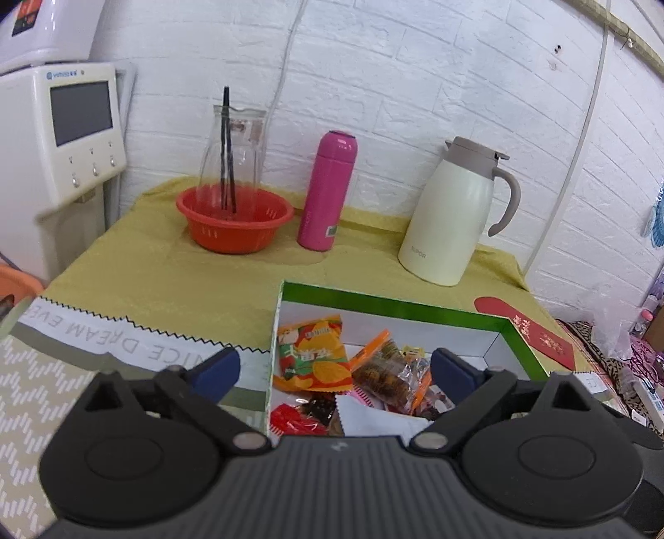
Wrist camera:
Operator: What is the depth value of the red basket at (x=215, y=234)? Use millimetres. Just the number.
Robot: 402
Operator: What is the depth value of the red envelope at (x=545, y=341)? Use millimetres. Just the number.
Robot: 464
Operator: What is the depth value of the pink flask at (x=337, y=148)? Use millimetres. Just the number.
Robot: 447
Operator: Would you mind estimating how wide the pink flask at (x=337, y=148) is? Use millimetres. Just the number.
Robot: 61
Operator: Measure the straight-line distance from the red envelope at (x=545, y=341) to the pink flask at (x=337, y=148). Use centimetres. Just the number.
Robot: 48.9
